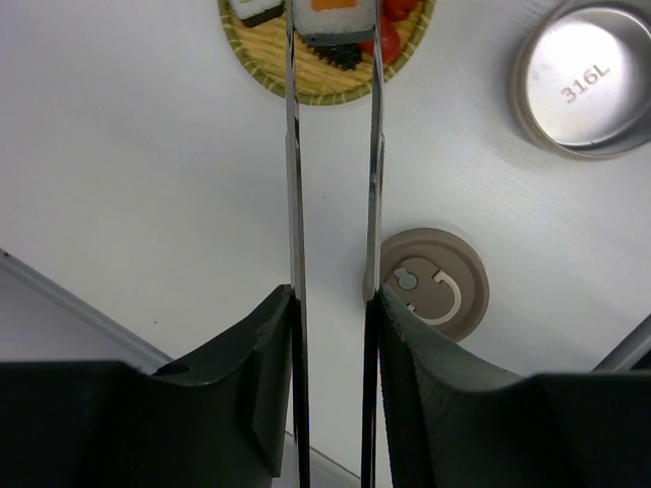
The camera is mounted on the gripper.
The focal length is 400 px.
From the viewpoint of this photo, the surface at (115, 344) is 50.6 cm away.
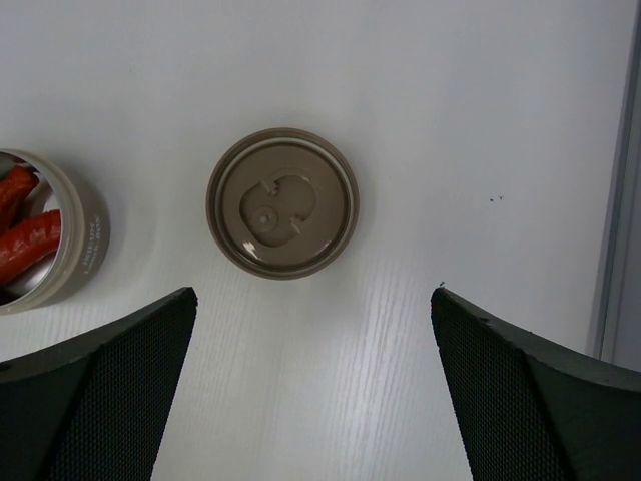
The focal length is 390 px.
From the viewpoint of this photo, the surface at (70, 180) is 28.3 cm away.
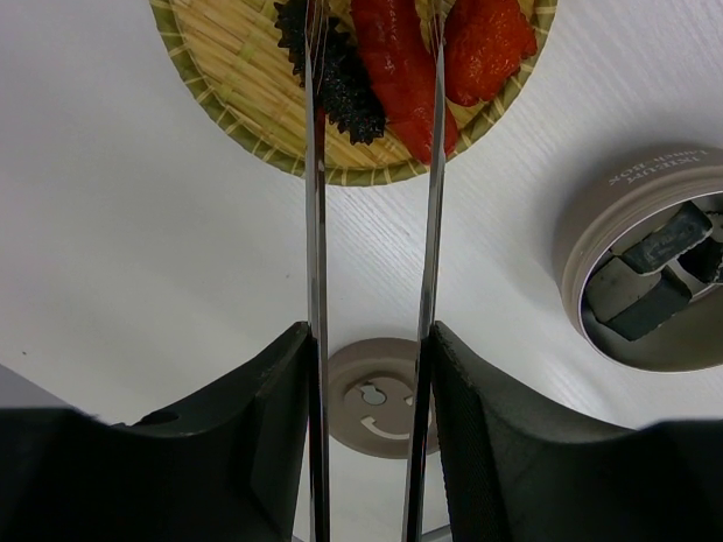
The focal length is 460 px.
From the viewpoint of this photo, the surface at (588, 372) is 32.3 cm away.
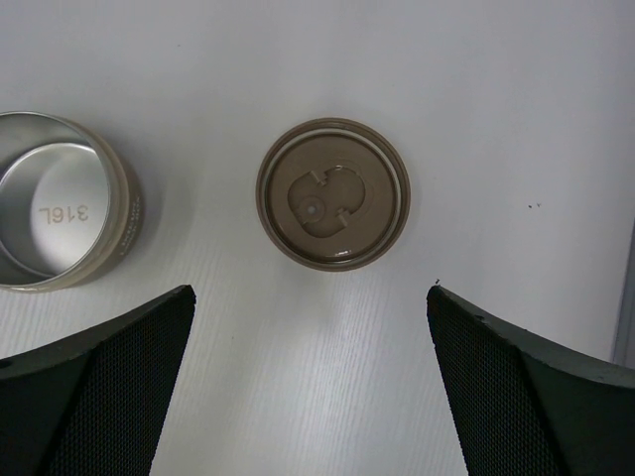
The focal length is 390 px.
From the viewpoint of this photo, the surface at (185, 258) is 29.3 cm away.
